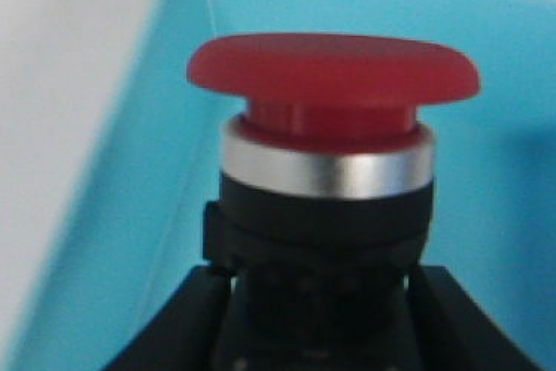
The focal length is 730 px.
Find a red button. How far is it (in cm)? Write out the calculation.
Pixel: (325, 88)
Edges: (207, 89), (477, 89)
Apparent size = 477 - 207 = 270 px
Real size: about 3.3 cm
Depth = focal length * real size / apparent size = 730 * 3.3 / 270 = 8.9 cm
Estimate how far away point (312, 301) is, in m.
0.09
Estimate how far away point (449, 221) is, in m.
0.34
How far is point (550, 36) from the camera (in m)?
0.29
